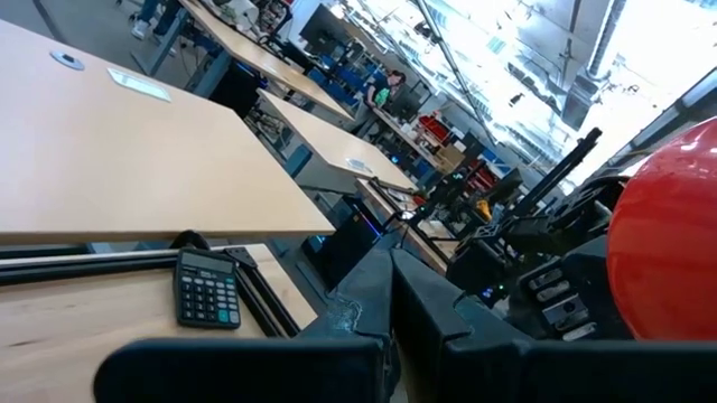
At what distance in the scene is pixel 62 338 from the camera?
46.0 cm

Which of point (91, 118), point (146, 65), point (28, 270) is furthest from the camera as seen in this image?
point (146, 65)

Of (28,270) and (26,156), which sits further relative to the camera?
(26,156)

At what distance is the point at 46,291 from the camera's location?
0.491 meters

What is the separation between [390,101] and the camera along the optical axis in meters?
5.316

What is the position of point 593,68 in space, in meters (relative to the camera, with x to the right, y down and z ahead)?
(2.364, -1.381, 3.653)

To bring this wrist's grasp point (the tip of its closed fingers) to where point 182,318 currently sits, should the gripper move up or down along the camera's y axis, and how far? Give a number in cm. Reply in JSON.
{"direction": "down", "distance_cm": 16.9}

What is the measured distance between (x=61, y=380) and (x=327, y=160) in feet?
5.792

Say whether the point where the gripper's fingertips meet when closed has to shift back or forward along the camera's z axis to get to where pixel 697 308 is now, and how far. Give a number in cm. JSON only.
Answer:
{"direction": "forward", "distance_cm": 3.2}

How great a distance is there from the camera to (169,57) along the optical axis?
3356 millimetres

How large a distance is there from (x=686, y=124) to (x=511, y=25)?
2976 millimetres

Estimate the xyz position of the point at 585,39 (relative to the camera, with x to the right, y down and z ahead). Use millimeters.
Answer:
(2306, -1693, 3685)

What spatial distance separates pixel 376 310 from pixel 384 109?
5416 millimetres

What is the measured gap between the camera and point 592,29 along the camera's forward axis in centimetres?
349.3

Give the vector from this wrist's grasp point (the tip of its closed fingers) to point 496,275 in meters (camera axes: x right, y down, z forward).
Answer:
(0.202, 0.092, 0.453)

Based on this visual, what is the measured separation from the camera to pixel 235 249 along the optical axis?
830mm

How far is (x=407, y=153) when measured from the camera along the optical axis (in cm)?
507.2

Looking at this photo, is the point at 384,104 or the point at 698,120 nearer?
the point at 698,120

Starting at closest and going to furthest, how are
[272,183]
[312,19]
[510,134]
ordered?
[272,183] → [312,19] → [510,134]

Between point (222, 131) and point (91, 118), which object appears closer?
point (91, 118)

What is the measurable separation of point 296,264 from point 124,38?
9.516ft

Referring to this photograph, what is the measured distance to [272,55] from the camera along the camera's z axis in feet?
11.652

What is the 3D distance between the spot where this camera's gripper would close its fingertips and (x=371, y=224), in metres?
2.286

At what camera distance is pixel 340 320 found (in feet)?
0.209

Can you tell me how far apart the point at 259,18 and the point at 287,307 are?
129.77 inches

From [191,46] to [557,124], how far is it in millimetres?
4482

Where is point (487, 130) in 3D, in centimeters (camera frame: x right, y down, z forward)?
(182.7, -106.6, 520.4)
